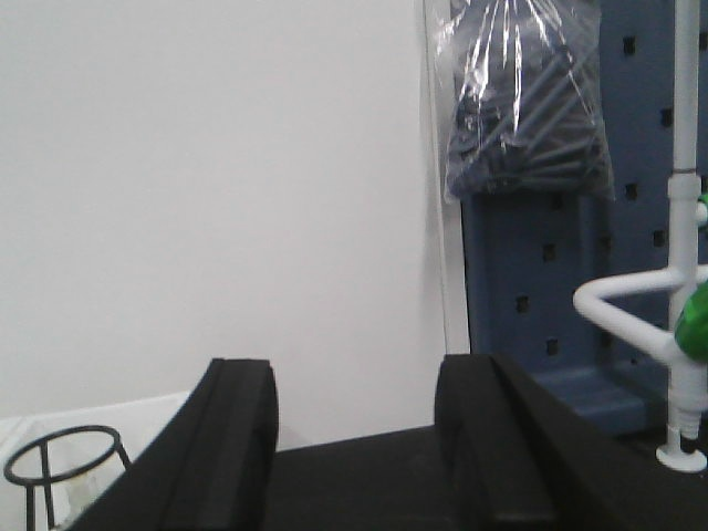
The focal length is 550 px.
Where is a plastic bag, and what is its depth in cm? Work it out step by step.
Pixel: (527, 132)
Endpoints: (456, 104), (598, 93)
Size in the image = sqrt((598 - 456)^2 + (104 - 93)^2) = 142 px
True size ≈ 14.7 cm
Depth = focal length * true size / size in the image = 550 * 14.7 / 142 = 56.9 cm
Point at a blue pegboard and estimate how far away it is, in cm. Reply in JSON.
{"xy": [534, 246], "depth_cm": 63.0}
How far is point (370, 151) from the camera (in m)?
0.62
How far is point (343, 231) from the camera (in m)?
0.63
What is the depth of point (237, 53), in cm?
58.6
